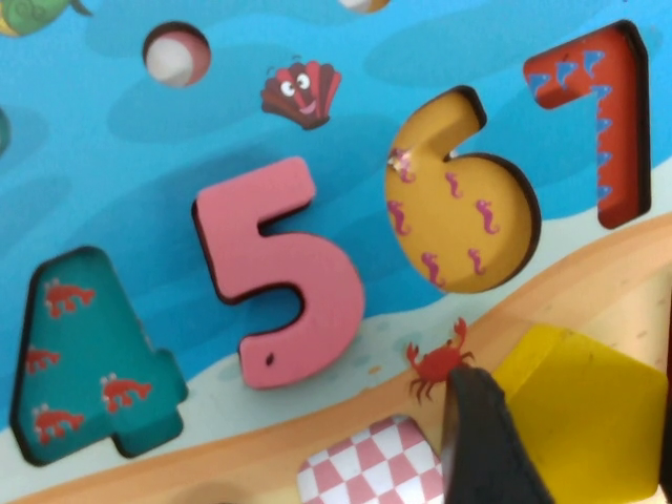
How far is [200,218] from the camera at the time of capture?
0.11 m

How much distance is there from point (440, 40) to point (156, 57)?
54 mm

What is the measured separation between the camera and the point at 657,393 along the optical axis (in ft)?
0.37

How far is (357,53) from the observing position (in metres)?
0.12

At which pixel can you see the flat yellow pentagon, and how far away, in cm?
(588, 421), 11.1 cm

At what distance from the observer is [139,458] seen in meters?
0.11

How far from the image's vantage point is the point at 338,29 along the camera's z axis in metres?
0.12

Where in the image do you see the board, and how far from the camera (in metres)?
(106, 158), 0.113 metres

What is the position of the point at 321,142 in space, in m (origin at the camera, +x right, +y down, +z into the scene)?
(-0.003, -0.022, 0.120)

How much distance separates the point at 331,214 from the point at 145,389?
0.05 m

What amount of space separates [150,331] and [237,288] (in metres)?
0.02

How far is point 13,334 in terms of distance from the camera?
0.11 metres

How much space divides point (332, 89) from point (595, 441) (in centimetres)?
7.9

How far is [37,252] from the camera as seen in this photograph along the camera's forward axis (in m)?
0.11

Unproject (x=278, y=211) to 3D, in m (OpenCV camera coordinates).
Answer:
(-0.011, -0.008, 0.112)

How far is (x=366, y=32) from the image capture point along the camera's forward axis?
0.405ft
